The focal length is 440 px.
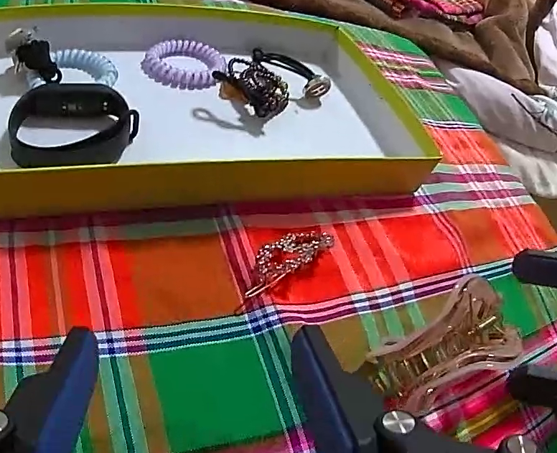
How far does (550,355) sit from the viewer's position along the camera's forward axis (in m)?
0.239

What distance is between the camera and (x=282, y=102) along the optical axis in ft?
0.911

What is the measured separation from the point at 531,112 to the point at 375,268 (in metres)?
0.575

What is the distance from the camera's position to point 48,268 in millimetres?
164

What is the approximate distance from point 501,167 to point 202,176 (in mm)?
279

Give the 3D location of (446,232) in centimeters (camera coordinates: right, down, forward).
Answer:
(10.6, 0.4, 26.3)

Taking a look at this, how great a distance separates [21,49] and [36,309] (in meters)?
0.154

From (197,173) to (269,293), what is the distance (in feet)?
0.202

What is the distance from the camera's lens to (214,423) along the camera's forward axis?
15.1 cm

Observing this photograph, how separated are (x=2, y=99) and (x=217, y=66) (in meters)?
0.139

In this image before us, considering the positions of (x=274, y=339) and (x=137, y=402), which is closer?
(x=137, y=402)

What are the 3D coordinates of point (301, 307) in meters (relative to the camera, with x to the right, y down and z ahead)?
(0.011, 0.036, 0.198)

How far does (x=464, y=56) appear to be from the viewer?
584 millimetres

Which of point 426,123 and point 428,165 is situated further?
point 426,123

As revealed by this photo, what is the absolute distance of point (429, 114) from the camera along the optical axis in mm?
358

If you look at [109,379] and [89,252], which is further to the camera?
[89,252]

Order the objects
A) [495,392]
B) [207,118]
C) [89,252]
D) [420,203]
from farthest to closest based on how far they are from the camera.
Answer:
[420,203], [207,118], [495,392], [89,252]

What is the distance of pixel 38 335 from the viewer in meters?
0.147

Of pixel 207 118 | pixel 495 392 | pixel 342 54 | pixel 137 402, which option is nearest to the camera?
pixel 137 402

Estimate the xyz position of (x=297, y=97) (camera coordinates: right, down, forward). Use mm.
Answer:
(15, -88, 296)

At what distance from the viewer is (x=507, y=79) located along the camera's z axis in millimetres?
623

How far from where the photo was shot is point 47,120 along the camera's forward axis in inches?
8.21

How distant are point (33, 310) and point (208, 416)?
8.0 centimetres
